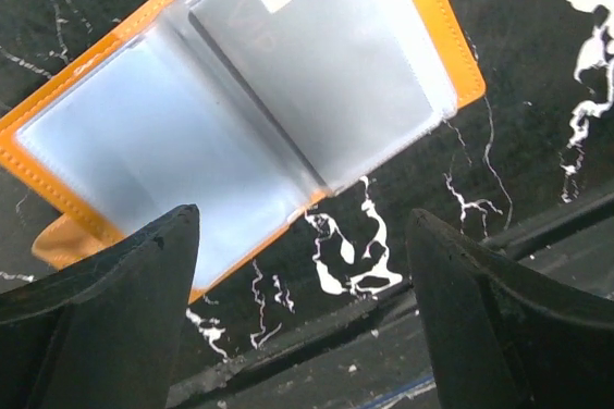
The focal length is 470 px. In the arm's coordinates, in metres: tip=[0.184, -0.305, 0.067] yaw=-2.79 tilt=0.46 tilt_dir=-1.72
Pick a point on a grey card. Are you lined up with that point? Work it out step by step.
Grey card: pixel (322, 61)
Where the gripper would land: (279, 167)
Offset right in the picture ≈ 0.016 m
Offset up in the picture ≈ 0.040 m
Picture right, in the arm's axes = (cos(yaw), sin(yaw)) = (cos(-2.79), sin(-2.79)) = (-0.939, -0.344)
Picture up, in the arm's axes = (-sin(yaw), cos(yaw)) = (0.344, -0.939)
Move = offset right × picture right + offset up × picture up = 0.016 × (-0.939, -0.344) + 0.040 × (0.344, -0.939) = (-0.001, -0.043) m
New position = tip + move = (0.184, -0.305) + (-0.001, -0.043) = (0.183, -0.348) m
Length of the move = √((-0.001)² + (-0.043)²) = 0.043 m
Lined up (within 0.02 m)? 0.043 ≥ 0.02, so no
